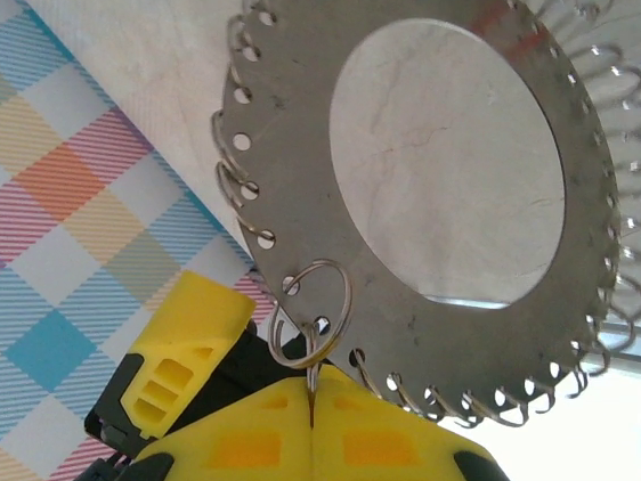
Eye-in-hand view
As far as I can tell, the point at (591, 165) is 199 millimeters from the camera.
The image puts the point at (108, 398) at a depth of 169 millimeters.
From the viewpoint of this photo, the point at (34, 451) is 625 millimeters away.
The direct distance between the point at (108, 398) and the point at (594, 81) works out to 237 millimeters.
